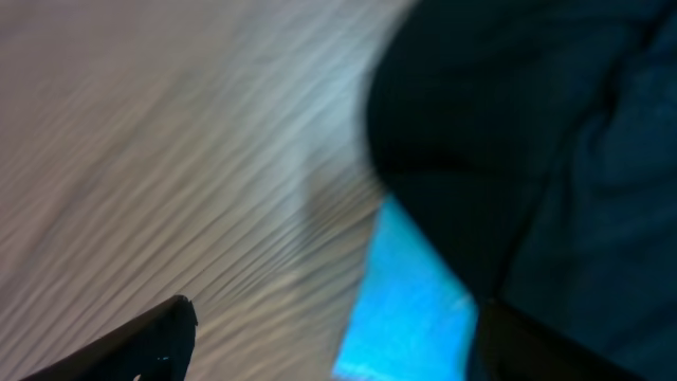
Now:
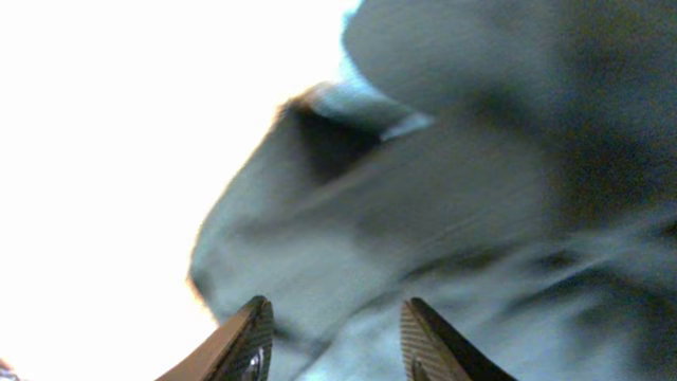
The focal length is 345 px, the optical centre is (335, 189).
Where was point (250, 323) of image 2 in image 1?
on the gripper
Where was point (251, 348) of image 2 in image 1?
on the gripper
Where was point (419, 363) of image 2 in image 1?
on the gripper
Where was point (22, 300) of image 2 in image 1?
out of view
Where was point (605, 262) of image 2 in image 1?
out of view
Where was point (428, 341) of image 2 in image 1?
on the gripper
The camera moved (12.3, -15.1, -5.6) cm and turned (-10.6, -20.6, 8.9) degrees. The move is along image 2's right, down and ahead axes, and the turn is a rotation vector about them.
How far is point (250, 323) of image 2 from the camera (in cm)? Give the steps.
Same point in image 1: it moves with the camera, so can't triangulate
Depth ≈ 7.5 cm
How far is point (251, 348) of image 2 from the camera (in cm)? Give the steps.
Same point in image 1: it moves with the camera, so can't triangulate
Depth ≈ 7.6 cm
